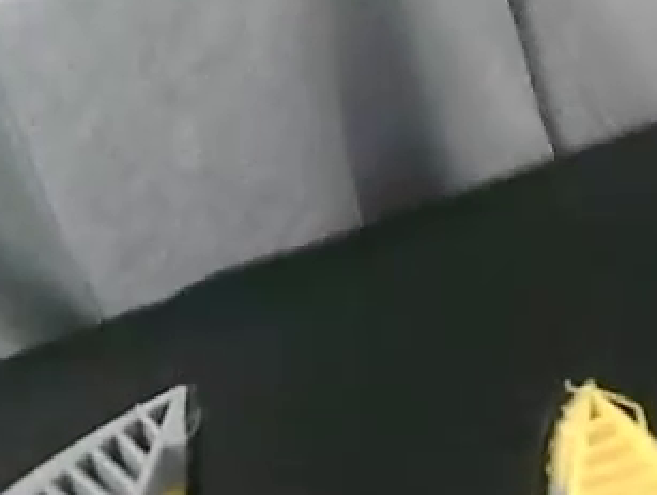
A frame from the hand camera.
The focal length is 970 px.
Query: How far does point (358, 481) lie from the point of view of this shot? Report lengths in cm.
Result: The estimated depth of point (358, 481) from the camera is 33.0 centimeters.
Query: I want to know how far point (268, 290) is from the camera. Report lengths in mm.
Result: The depth of point (268, 290) is 447 millimeters.
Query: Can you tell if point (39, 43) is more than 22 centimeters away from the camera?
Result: Yes
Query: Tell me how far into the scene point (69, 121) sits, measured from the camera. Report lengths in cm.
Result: Point (69, 121) is at a depth of 44.6 centimeters.
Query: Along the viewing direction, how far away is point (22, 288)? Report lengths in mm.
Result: Point (22, 288) has a depth from the camera of 478 millimeters.
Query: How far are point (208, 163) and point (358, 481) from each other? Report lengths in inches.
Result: The direct distance between point (208, 163) and point (358, 481) works out to 7.5 inches.
